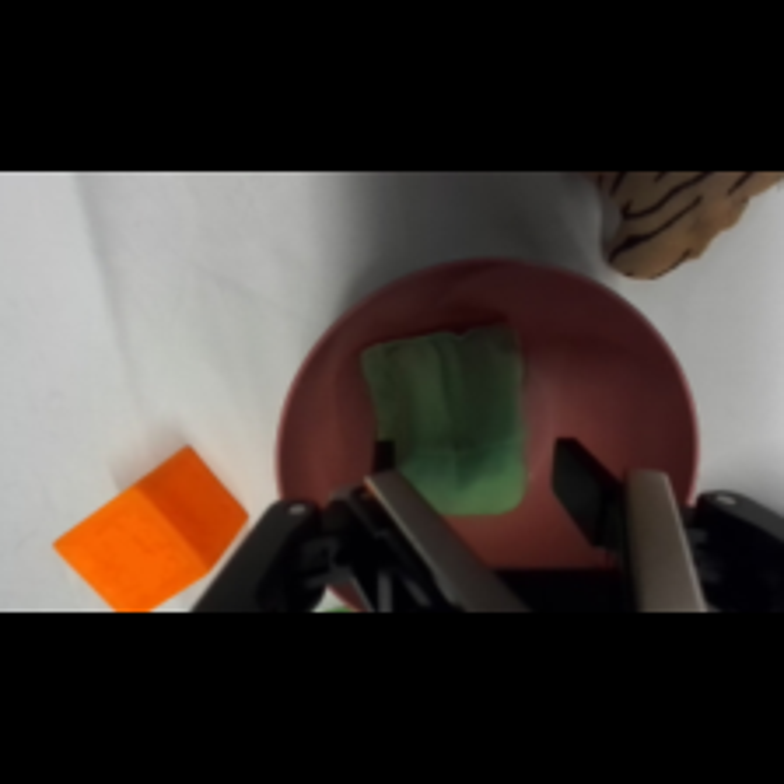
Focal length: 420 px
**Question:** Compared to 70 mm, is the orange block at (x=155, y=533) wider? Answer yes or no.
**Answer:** No.

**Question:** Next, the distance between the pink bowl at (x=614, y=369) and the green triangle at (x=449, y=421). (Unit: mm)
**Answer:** 80 mm.

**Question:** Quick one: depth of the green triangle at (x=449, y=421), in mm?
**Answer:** 191 mm.

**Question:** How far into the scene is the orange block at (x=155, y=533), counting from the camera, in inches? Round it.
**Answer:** 8 in.

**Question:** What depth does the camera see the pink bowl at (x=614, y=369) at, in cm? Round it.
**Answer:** 19 cm.

